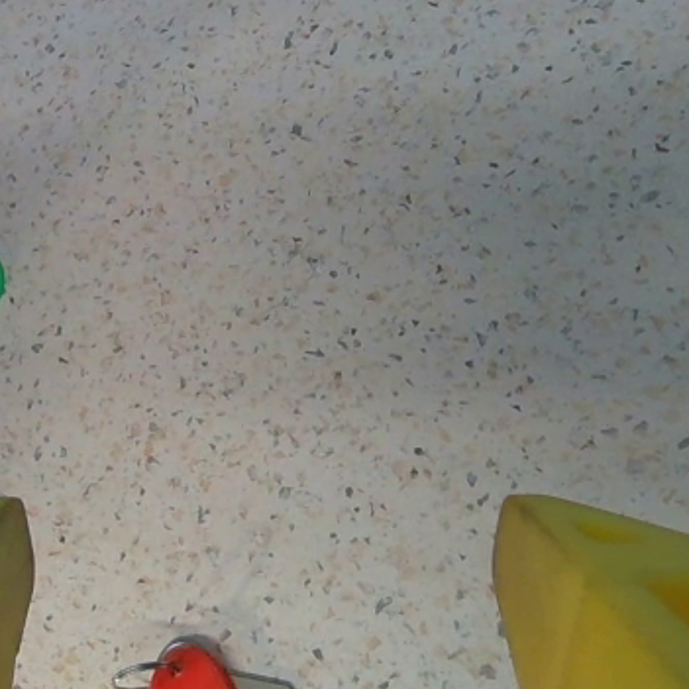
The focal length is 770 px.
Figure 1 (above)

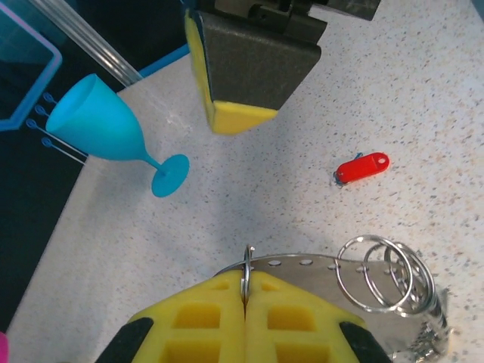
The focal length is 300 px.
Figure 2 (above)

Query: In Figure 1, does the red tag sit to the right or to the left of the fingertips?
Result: left
